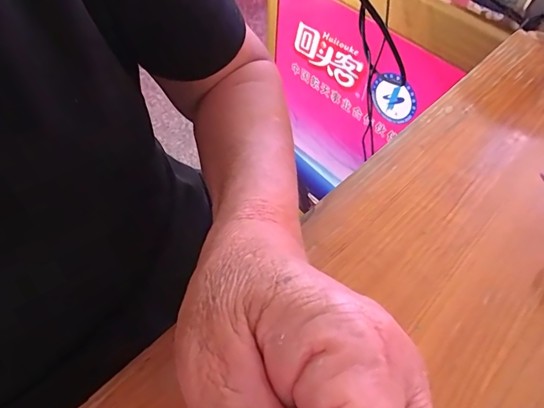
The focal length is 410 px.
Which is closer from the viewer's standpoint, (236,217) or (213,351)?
(213,351)

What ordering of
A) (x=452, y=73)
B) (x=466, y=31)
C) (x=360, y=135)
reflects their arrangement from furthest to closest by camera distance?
(x=360, y=135) > (x=452, y=73) > (x=466, y=31)

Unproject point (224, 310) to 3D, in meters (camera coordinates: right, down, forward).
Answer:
(-0.013, 0.029, 0.114)

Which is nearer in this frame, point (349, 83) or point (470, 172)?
point (470, 172)

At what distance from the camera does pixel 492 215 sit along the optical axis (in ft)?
0.91

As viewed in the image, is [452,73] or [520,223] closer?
[520,223]

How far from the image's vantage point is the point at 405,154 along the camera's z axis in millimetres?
316

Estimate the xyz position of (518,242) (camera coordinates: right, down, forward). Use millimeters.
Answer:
(164, 26, 263)

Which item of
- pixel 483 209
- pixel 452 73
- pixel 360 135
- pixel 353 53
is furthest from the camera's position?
pixel 360 135

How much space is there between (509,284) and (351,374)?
200mm

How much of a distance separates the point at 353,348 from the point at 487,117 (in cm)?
34.1

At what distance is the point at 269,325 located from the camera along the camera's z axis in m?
0.11

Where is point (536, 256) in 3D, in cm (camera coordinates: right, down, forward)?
(17.0, 3.4, 25.4)

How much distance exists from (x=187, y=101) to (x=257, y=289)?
9.34 inches

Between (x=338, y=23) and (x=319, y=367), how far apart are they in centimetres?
69.8

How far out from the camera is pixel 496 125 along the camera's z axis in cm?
35.6

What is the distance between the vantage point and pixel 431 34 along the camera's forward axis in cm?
54.9

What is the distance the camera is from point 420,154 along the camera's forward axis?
316 millimetres

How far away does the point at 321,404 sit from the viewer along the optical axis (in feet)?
0.30

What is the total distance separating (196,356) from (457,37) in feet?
1.83

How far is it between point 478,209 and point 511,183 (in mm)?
42

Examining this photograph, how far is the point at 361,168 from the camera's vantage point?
0.30 meters

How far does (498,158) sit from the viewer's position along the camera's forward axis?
1.024 feet
